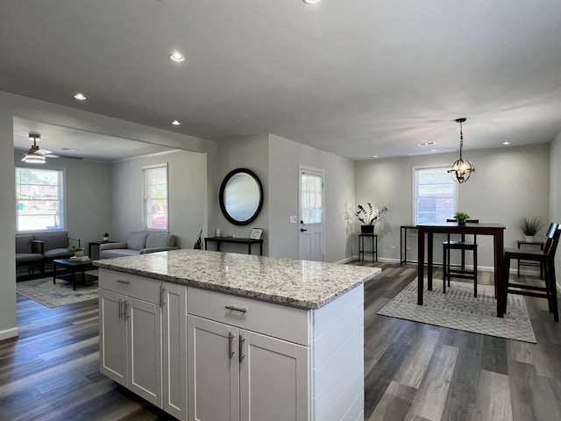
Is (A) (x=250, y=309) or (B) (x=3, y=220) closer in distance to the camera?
(A) (x=250, y=309)

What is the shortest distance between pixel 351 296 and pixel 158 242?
5545 millimetres

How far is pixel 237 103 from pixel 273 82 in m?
0.75

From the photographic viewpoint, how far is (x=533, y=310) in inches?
155

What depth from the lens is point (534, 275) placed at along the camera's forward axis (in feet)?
19.1

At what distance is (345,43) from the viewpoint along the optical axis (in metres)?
2.23

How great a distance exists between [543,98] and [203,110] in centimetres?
377

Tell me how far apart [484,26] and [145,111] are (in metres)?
3.44

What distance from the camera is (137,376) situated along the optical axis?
203 centimetres

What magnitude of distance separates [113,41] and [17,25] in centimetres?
55

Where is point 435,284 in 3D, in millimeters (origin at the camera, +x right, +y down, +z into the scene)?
(2620, 1254, 5293)

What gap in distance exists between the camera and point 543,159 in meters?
5.83

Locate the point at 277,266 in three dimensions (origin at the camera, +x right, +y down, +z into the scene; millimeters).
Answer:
(-21, 375, 2104)

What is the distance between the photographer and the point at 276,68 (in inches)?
104

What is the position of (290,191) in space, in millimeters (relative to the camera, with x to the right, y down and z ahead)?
(176, -329, 5461)

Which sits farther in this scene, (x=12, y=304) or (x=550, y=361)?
(x=12, y=304)

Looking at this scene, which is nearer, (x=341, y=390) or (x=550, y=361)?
(x=341, y=390)

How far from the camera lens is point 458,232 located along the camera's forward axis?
3881 mm

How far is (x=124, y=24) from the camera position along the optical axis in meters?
2.00

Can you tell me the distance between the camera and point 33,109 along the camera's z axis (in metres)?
3.35

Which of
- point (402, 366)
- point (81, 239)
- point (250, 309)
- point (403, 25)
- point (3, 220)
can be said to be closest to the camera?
point (250, 309)

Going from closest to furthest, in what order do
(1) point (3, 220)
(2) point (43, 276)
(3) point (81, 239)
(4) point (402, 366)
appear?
(4) point (402, 366)
(1) point (3, 220)
(2) point (43, 276)
(3) point (81, 239)

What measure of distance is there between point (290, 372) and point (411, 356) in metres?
1.85
